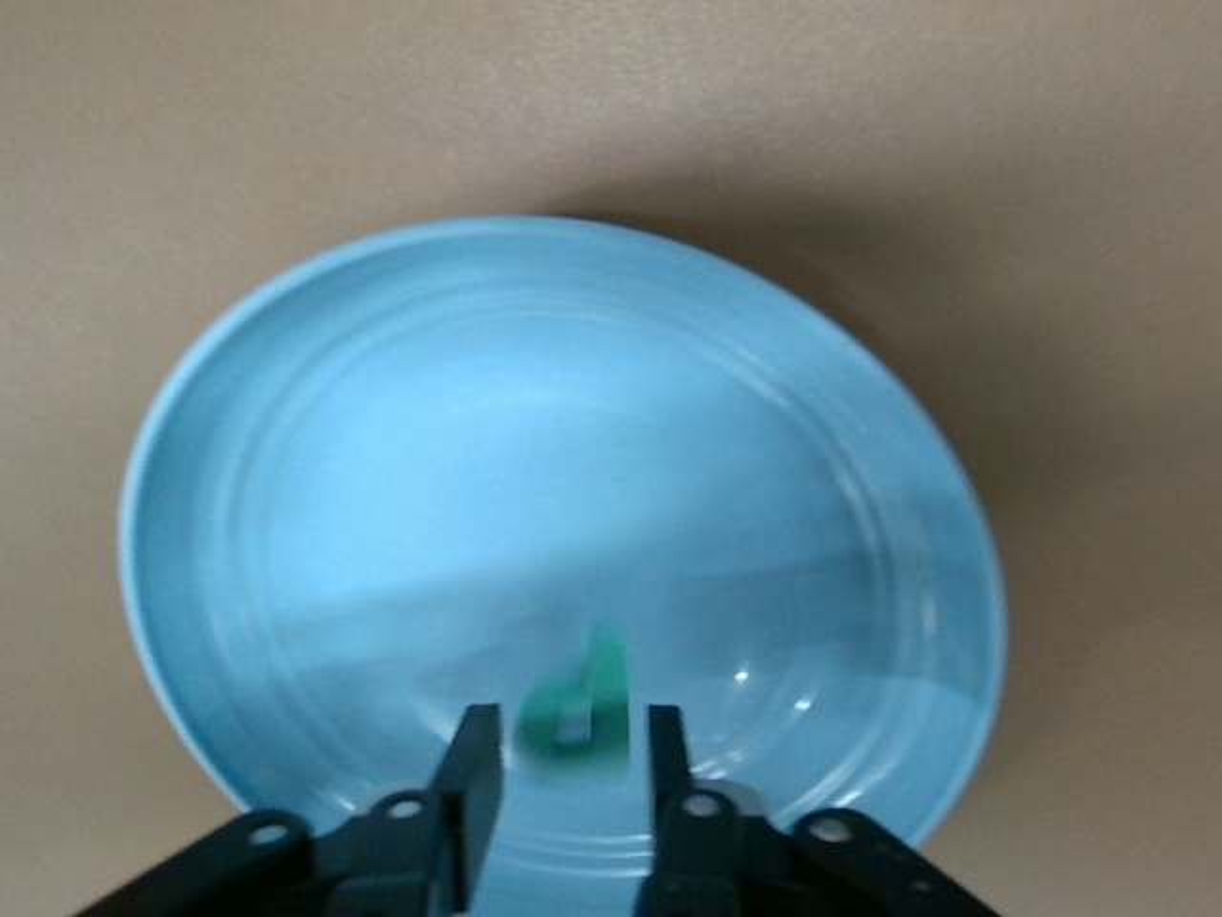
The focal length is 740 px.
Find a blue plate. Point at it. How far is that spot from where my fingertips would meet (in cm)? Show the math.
Where the fingertips would meet: at (570, 746), depth ≈ 16.4 cm
Blue plate: at (382, 478), depth ≈ 16.9 cm
Ahead = object depth - fingertip depth = 16.9 - 16.4 = 0.5 cm
Right of the fingertips ≈ -4.3 cm
Down from the fingertips ≈ -6.0 cm
Straight-line distance = sqrt(ahead^2 + right^2 + down^2) = sqrt(0.5^2 + (-4.3)^2 + (-6.0)^2) = 7.4 cm
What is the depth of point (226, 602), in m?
0.179
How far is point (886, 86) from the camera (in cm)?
13.5
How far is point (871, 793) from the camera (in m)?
0.178
